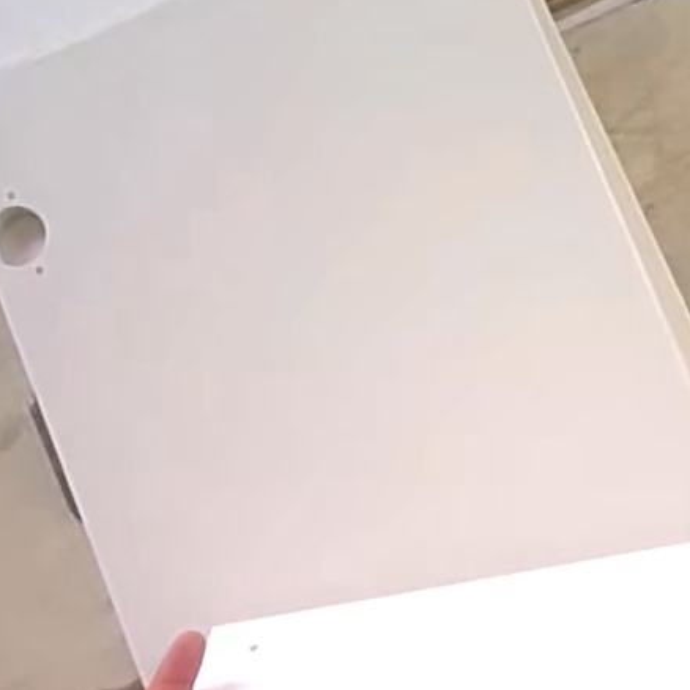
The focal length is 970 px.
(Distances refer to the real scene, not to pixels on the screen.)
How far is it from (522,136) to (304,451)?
0.756 feet

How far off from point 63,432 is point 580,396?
0.986 ft

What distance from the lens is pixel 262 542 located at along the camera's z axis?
58.0 centimetres

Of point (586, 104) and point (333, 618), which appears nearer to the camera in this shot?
point (333, 618)

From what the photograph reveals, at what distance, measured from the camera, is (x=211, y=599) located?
0.566 metres

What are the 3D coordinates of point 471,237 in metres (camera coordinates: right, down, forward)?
(0.079, -0.065, 0.607)

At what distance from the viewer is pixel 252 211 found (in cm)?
61.0

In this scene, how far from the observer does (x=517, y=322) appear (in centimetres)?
59.8

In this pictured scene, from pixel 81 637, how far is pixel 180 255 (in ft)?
0.874

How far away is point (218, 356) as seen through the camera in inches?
23.33

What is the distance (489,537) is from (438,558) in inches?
1.31

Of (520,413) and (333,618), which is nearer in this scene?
(333,618)

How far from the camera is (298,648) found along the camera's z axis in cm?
50.0

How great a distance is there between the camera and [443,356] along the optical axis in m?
0.603

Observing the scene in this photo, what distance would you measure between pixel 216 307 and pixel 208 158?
88 millimetres

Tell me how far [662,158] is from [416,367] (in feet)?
0.669

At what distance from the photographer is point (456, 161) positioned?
0.607 metres

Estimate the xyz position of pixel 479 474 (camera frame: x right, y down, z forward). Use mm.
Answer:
(83, 80, 587)

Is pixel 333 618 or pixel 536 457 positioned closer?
pixel 333 618

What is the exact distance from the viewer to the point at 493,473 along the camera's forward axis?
0.586m

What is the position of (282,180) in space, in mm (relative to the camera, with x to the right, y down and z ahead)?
(-35, -97, 612)
